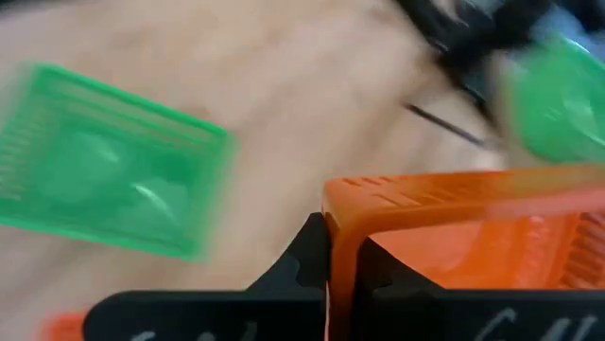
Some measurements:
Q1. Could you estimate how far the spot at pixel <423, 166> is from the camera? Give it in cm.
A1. 47.5 cm

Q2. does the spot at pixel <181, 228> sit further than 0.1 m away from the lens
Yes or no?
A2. yes

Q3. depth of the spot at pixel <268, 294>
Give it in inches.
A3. 1.4 in

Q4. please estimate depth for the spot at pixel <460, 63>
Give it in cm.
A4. 55.2 cm

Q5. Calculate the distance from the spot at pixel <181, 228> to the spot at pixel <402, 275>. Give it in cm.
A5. 25.9 cm

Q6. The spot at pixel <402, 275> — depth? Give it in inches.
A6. 2.5 in

